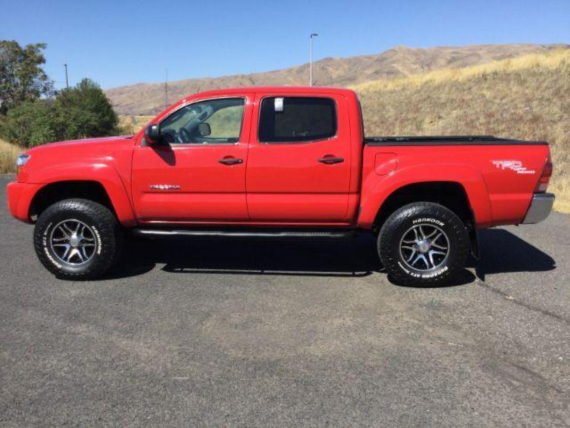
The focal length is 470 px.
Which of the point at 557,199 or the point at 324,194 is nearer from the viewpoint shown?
the point at 324,194

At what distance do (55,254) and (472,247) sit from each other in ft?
14.1

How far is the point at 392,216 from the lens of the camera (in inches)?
185

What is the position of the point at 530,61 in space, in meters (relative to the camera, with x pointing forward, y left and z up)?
(25.56, -13.35, 8.28)

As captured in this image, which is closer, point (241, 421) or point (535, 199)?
point (241, 421)

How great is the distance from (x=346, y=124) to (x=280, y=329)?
7.07 ft

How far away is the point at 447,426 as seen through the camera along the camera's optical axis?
8.45ft

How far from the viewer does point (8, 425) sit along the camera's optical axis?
2582mm

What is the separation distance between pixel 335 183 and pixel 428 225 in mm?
1014

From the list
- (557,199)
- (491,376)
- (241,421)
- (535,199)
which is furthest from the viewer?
(557,199)

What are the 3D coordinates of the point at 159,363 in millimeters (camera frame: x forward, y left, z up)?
(3252, 867, -1032)

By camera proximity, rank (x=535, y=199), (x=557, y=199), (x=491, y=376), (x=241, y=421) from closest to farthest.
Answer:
(x=241, y=421) < (x=491, y=376) < (x=535, y=199) < (x=557, y=199)

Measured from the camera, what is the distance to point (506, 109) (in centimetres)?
2069

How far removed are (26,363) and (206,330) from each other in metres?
1.27

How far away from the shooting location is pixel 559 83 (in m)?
21.2

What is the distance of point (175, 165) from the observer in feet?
15.5

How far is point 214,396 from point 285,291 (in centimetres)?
186

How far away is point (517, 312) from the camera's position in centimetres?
410

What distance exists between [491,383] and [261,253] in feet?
11.2

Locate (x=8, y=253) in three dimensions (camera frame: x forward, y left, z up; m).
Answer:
(5.90, 3.47, -0.49)

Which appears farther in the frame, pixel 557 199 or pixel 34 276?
pixel 557 199

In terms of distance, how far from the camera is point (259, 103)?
4785 millimetres

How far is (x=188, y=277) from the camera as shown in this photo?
5027mm
